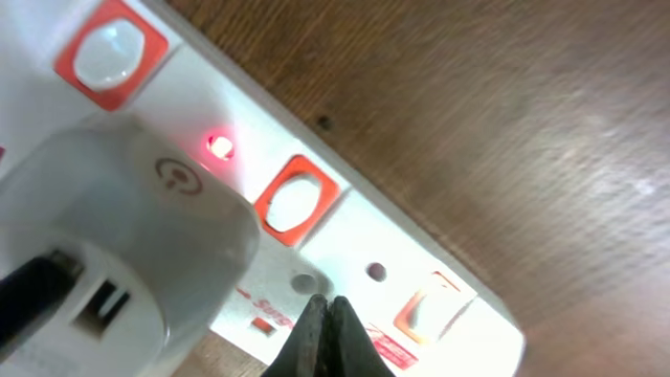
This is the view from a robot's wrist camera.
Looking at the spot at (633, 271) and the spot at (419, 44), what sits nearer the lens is the spot at (419, 44).
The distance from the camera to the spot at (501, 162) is 11.0 cm.
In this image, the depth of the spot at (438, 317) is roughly 10.5 cm.
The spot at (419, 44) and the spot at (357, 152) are 3.6 cm apart.
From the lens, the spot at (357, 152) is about 10.9 cm away.
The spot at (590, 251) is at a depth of 12.2 cm.
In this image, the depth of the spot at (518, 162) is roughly 11.0 cm.
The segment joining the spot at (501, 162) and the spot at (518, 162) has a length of 0.5 cm.
